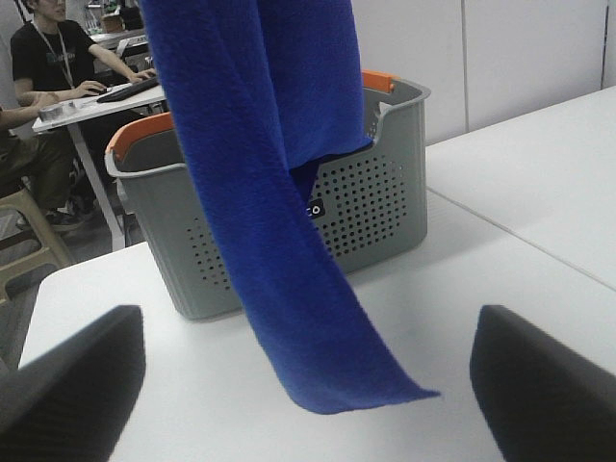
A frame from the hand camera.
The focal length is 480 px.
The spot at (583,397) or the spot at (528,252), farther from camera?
The spot at (528,252).
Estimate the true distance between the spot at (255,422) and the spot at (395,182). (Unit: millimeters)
About 288 mm.
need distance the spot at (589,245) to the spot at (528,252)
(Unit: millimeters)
About 63 mm.
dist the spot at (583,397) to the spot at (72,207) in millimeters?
About 2855 mm.
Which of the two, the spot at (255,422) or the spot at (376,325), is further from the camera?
The spot at (376,325).
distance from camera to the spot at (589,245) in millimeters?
About 543 mm.
